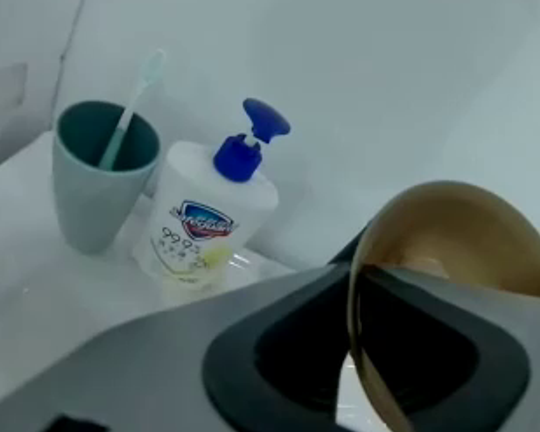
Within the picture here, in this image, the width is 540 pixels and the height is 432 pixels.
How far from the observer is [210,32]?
0.231m

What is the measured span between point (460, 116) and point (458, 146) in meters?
0.039

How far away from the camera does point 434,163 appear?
0.901 feet

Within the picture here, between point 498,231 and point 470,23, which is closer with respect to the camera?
point 498,231

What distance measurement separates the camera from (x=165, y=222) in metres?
0.219

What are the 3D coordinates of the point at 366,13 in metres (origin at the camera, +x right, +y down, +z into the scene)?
(0.083, -0.194, 0.192)

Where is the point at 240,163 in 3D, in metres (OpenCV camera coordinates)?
(-0.022, -0.036, 0.191)

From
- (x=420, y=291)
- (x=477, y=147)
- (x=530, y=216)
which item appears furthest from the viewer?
(x=530, y=216)

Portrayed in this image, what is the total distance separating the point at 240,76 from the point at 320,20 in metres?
0.101

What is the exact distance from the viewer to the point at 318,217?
13.41 inches

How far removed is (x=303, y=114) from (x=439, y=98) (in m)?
0.157

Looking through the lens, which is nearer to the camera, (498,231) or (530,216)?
(498,231)

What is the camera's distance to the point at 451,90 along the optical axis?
219 millimetres

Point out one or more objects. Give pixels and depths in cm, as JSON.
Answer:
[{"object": "bowl", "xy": [472, 229], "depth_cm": 11.8}]

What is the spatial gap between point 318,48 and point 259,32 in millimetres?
62

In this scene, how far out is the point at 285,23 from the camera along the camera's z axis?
21.4cm

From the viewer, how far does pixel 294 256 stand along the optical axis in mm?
382

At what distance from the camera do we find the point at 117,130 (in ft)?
0.710
